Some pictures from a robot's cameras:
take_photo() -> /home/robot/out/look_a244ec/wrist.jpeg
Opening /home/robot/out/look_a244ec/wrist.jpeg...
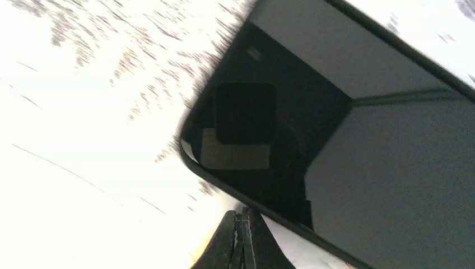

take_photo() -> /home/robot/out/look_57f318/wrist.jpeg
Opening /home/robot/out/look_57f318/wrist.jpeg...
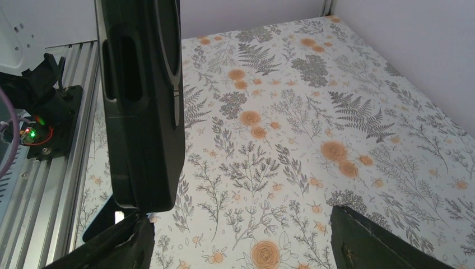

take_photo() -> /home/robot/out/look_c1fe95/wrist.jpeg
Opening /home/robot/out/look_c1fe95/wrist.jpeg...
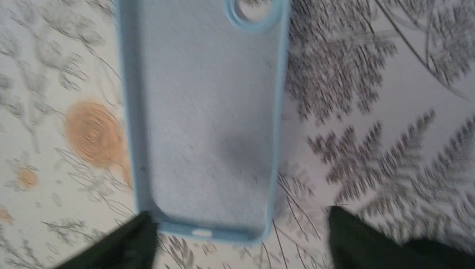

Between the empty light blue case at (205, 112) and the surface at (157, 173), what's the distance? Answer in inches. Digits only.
1.9
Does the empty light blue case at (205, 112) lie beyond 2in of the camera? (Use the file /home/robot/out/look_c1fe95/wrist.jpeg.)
yes
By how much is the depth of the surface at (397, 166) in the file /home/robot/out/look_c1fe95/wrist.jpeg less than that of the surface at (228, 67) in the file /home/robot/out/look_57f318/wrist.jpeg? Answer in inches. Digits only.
19.2
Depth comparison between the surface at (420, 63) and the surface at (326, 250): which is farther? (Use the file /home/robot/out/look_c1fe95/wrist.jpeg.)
surface at (326, 250)
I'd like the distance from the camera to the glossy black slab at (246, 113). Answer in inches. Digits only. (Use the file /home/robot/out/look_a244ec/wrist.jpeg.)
3.6
